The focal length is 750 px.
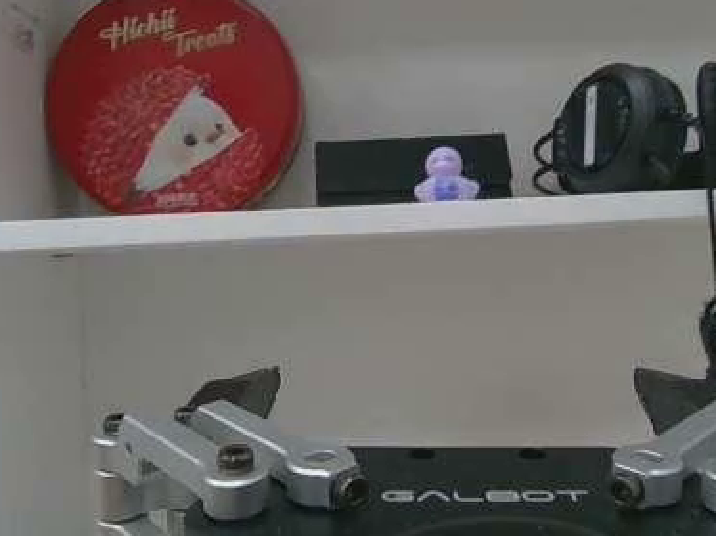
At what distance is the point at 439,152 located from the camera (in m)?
0.533

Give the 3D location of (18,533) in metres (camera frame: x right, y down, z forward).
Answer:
(-0.254, 0.199, 0.601)

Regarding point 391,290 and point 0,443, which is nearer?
point 0,443

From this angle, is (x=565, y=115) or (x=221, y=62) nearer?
(x=565, y=115)

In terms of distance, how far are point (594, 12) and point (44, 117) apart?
0.515 meters

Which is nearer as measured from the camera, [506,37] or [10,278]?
[10,278]

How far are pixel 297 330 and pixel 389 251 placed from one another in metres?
0.114

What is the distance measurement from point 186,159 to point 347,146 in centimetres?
13.7

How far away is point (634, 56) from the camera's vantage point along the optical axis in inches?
27.64

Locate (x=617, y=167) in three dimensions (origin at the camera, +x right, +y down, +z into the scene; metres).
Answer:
(0.179, -0.069, 0.499)

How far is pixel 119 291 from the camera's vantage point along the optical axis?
0.723 meters

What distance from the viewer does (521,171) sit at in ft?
2.328

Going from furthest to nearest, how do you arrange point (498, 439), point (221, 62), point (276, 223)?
point (498, 439)
point (221, 62)
point (276, 223)

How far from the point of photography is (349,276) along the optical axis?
71.5 centimetres

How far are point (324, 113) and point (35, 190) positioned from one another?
26.0 centimetres

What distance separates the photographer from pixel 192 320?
2.370 ft

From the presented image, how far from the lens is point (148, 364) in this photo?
72.5cm

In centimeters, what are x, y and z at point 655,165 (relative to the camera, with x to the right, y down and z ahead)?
(20.1, -6.9, 48.7)

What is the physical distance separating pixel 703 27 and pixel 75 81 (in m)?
0.589

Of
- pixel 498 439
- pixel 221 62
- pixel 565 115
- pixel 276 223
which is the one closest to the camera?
pixel 276 223

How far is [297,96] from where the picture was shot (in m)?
0.647

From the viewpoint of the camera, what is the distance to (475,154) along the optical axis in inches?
24.75

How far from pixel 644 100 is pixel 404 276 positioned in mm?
295
